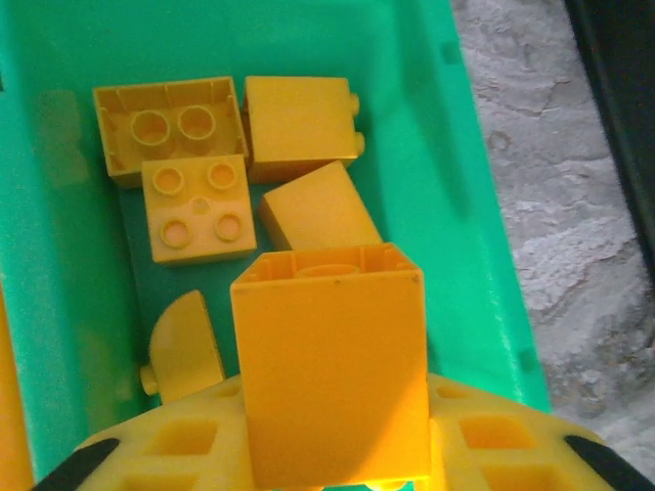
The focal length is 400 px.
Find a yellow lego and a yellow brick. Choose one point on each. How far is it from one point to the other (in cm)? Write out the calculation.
Yellow lego: at (187, 118), depth ≈ 14.4 cm
Yellow brick: at (314, 212), depth ≈ 14.4 cm
Gap across the image ≈ 5.7 cm
Depth gap = 14.4 - 14.4 = 0.0 cm
Straight-line distance = sqrt(gap across the image^2 + depth gap^2) = sqrt(5.7^2 + 0.0^2) = 5.7 cm
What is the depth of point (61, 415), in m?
0.079
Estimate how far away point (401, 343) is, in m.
0.069
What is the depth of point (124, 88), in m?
0.132
